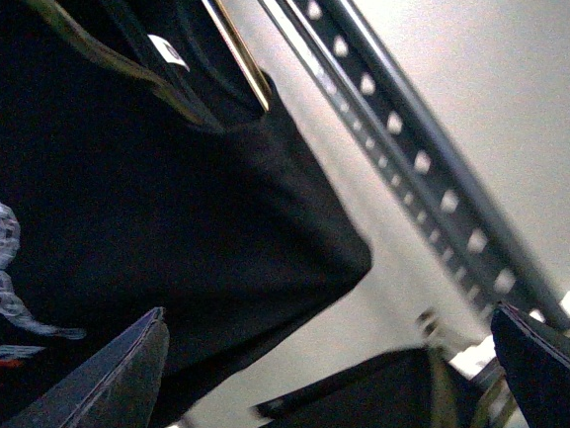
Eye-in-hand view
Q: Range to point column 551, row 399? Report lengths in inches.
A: around 3.1 inches
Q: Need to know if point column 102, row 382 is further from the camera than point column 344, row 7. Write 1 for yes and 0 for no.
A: 0
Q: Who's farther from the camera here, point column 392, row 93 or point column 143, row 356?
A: point column 392, row 93
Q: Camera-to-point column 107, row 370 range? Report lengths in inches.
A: around 3.0 inches
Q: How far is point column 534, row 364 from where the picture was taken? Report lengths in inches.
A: around 3.3 inches
